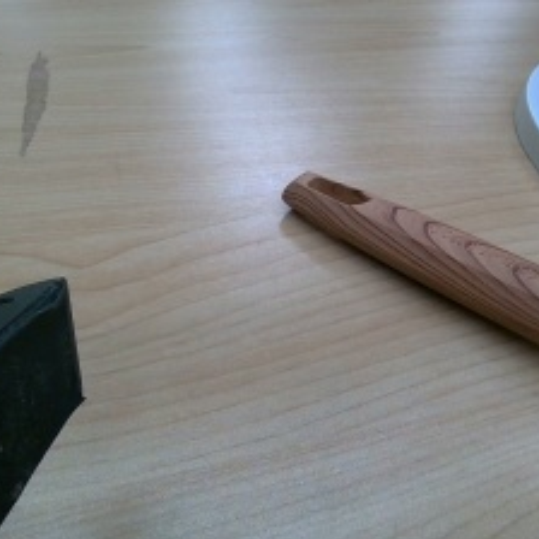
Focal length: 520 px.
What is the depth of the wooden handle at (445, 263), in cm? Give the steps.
True size ≈ 1.9 cm
Edge pixels: (433, 289), (462, 231)
Size in the image = √((462 − 433)² + (289 − 231)²) = 65 px
Depth = focal length × true size ÷ size in the image = 520 × 1.9 ÷ 65 = 15.2 cm
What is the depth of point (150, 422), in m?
0.127
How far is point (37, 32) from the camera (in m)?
0.274
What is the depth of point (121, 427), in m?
0.125
